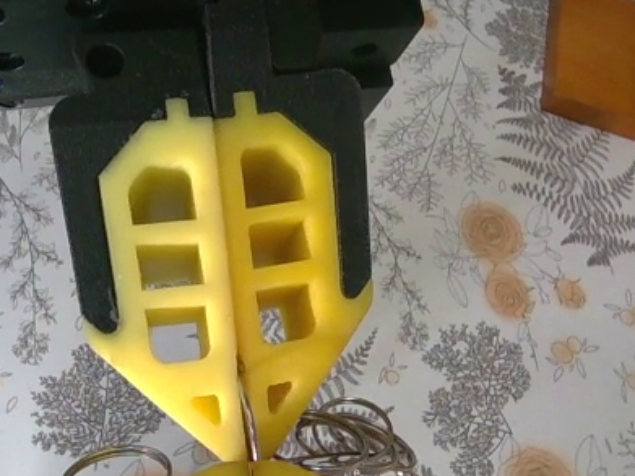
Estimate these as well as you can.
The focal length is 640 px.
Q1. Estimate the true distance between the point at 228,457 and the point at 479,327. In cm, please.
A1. About 27.9 cm.

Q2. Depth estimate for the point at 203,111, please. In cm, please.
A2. About 10.4 cm.

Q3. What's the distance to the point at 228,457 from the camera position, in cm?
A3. About 10.8 cm.

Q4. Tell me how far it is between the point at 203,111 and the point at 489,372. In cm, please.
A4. About 29.0 cm.

